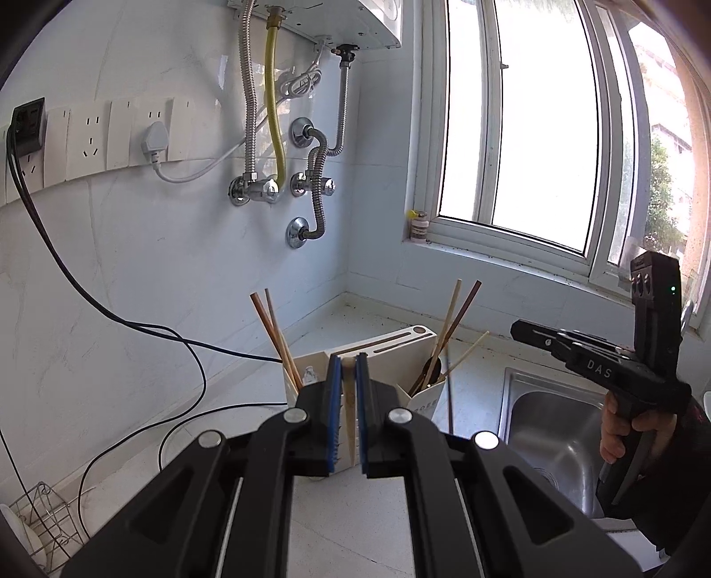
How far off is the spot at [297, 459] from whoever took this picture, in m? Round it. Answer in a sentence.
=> The camera is separated from the spot at [297, 459] by 0.06 meters.
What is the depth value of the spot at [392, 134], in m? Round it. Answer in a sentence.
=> The depth of the spot at [392, 134] is 0.58 meters.
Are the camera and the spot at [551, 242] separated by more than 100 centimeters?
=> no
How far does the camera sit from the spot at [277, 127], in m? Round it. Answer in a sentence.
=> The distance from the camera to the spot at [277, 127] is 0.35 meters.
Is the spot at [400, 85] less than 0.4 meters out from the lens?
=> no
